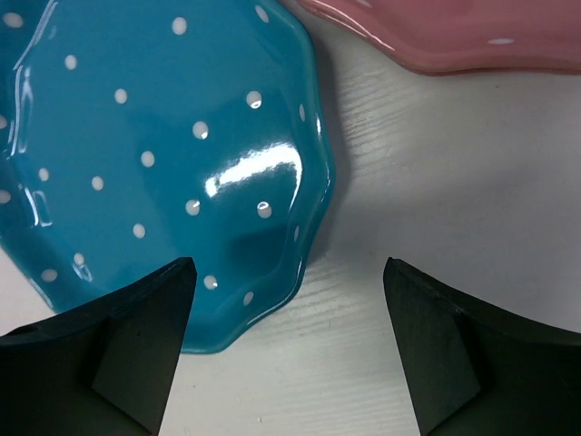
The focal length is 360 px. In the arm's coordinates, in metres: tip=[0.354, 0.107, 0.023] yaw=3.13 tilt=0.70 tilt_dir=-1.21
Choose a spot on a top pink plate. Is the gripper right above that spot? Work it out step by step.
Top pink plate: pixel (434, 36)
Spot straight below the gripper: (294, 259)
Error right in the picture: about 0.051 m
Error up in the picture: about 0.081 m
Picture right, in the arm's axes = (cos(yaw), sin(yaw)) = (cos(3.13), sin(3.13)) = (-1.000, 0.012)
Picture up, in the arm's axes = (-sin(yaw), cos(yaw)) = (-0.012, -1.000)
Move = error right * picture right + error up * picture up = 0.051 * (-1.000, 0.012) + 0.081 * (-0.012, -1.000) = (-0.052, -0.080) m
Goal = tip + move = (0.354, 0.107) + (-0.052, -0.080) = (0.302, 0.027) m
Distance to move = sqrt((-0.052)^2 + (-0.080)^2) = 0.095 m
Lined up (within 0.02 m)? 0.095 >= 0.02, so no
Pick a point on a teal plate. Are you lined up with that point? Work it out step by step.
Teal plate: pixel (164, 138)
Spot straight below the gripper: (294, 259)
Error right in the picture: about -0.065 m
Error up in the picture: about 0.053 m
Picture right, in the arm's axes = (cos(yaw), sin(yaw)) = (cos(3.13), sin(3.13)) = (-1.000, 0.012)
Picture up, in the arm's axes = (-sin(yaw), cos(yaw)) = (-0.012, -1.000)
Move = error right * picture right + error up * picture up = -0.065 * (-1.000, 0.012) + 0.053 * (-0.012, -1.000) = (0.064, -0.054) m
Goal = tip + move = (0.354, 0.107) + (0.064, -0.054) = (0.418, 0.053) m
Distance to move = sqrt(0.064^2 + (-0.054)^2) = 0.084 m
Lined up (within 0.02 m)? 0.084 >= 0.02, so no
